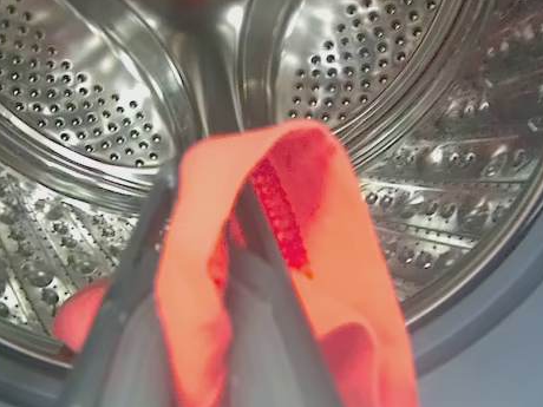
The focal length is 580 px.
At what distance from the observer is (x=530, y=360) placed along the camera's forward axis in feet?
0.86

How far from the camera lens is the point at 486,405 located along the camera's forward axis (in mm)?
272

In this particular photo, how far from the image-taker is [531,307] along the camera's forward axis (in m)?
0.27

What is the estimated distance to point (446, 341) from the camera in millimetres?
299
